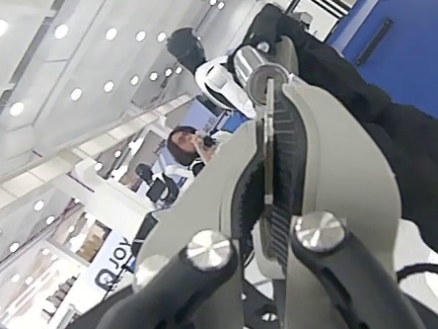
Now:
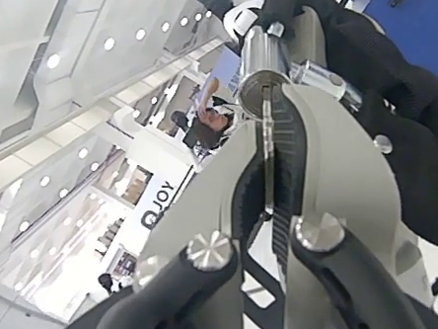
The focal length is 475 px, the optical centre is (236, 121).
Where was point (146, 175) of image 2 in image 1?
[104, 231]
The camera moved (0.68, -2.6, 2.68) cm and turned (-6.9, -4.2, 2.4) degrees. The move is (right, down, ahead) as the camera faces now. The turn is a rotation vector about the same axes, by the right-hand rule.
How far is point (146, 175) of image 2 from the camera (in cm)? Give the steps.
In image 1: (104, 231)
Lens distortion: small
Corrected for the turn = (104, 231) rotated by (6.9, 4.2, -2.4) degrees = (146, 175)
Parallax in x = 146 − 146 = 0 px, too small to triangulate
Depth by eye ≈ 572.5 cm
